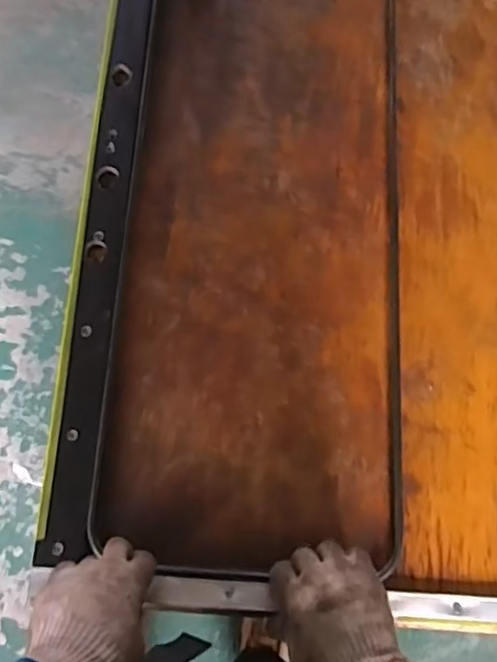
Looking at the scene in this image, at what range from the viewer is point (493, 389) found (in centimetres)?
73.3

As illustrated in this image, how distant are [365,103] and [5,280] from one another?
1030mm

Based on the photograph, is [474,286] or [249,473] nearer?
[249,473]

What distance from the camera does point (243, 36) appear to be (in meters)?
0.88

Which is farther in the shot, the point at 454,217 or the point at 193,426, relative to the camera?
the point at 454,217

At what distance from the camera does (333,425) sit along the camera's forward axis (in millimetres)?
711

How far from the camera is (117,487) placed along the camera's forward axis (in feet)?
2.20

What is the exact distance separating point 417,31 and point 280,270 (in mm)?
404

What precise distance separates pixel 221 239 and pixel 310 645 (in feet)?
1.50

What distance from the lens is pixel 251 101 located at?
84.8 centimetres

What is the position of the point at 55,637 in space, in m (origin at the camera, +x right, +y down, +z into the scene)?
(-0.159, 0.254, 0.507)

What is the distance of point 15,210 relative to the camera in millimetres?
1624

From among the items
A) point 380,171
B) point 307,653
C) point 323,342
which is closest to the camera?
point 307,653

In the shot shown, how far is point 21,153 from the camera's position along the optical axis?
169.4 cm

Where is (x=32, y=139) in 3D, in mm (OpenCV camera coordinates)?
(-577, -506, 1729)

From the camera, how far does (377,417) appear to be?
71.1cm

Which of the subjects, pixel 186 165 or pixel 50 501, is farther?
pixel 186 165

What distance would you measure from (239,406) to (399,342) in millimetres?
200

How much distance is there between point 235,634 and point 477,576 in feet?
2.55

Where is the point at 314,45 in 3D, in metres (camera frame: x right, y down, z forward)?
(0.087, -0.380, 0.886)

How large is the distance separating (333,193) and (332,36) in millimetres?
238

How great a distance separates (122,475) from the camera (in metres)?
0.68

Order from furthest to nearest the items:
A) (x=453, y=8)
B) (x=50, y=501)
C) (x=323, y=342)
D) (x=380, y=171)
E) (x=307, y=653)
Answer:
(x=453, y=8), (x=380, y=171), (x=323, y=342), (x=50, y=501), (x=307, y=653)
